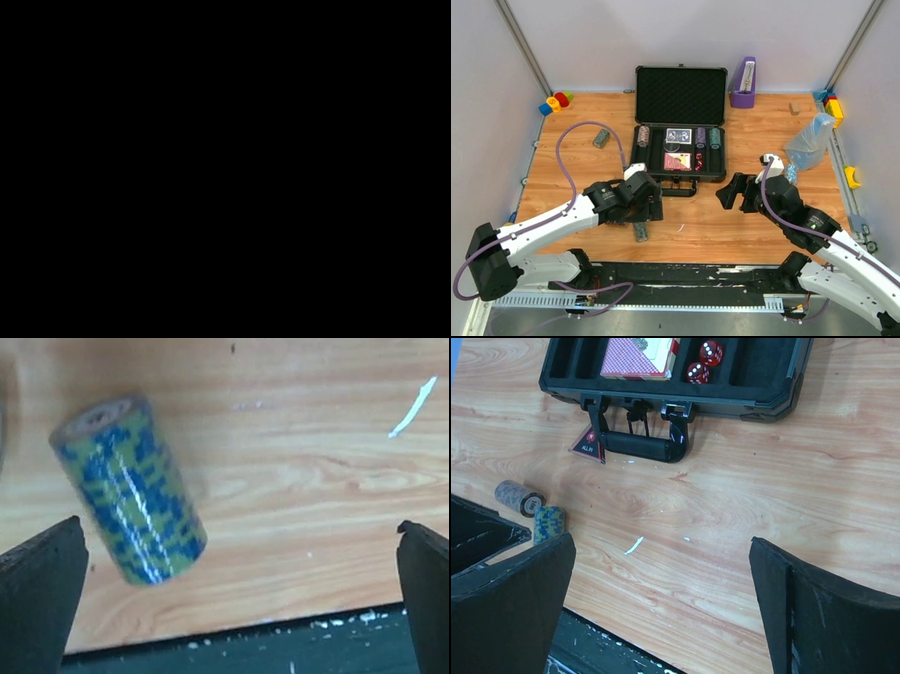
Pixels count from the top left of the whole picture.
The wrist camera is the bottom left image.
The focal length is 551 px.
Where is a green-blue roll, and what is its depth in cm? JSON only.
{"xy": [131, 493], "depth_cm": 19.7}
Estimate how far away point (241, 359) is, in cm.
22.5
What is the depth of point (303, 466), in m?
0.252
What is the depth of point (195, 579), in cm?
26.5
